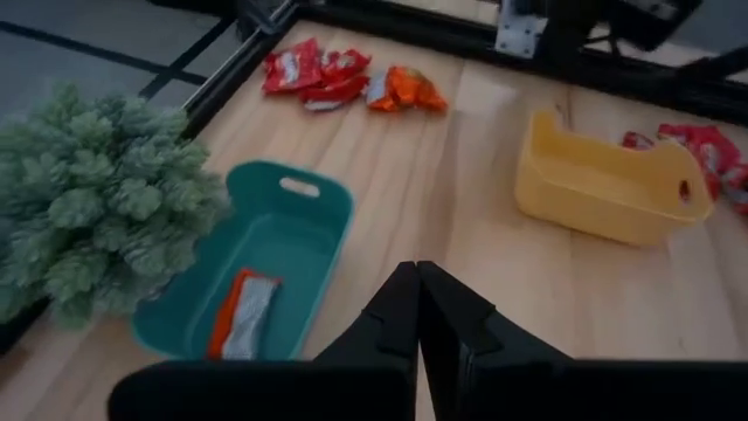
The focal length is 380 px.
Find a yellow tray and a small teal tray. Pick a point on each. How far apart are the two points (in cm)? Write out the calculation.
Yellow tray: at (573, 191), depth ≈ 31.0 cm
Small teal tray: at (282, 234), depth ≈ 32.8 cm
Gap across the image ≈ 24.6 cm
Depth gap = 32.8 - 31.0 = 1.8 cm
Distance = √(gap across the image² + depth gap²) = √(24.6² + 1.8²) = 24.7 cm
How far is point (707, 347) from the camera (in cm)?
30.4
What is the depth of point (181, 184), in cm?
22.1
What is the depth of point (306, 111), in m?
0.431
